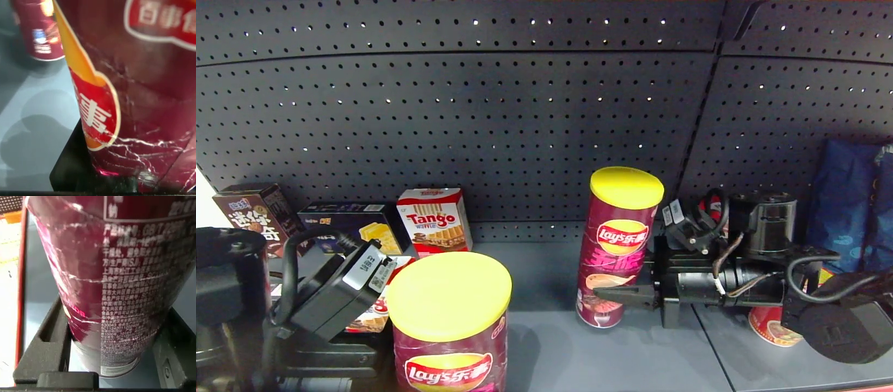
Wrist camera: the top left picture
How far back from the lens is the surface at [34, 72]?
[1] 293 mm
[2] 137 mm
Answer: [1]
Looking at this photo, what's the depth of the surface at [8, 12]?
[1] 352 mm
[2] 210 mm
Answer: [1]
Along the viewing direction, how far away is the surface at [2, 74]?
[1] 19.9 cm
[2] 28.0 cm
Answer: [2]
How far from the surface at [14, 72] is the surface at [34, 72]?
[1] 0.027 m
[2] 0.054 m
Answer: [1]
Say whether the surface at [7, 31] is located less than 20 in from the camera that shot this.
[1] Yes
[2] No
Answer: [1]
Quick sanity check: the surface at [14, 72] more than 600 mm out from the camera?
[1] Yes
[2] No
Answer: [2]
